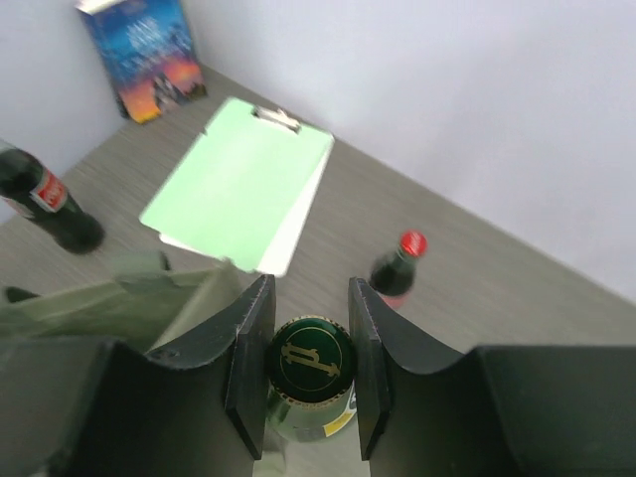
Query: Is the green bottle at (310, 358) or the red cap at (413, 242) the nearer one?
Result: The green bottle, it seems.
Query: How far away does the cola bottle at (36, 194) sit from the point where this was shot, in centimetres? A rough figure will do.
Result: Roughly 47 centimetres.
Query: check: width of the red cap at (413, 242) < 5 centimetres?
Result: yes
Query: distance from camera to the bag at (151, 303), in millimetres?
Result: 353 millimetres or so.
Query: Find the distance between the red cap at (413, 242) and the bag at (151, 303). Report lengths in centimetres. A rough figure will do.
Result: That's roughly 25 centimetres.
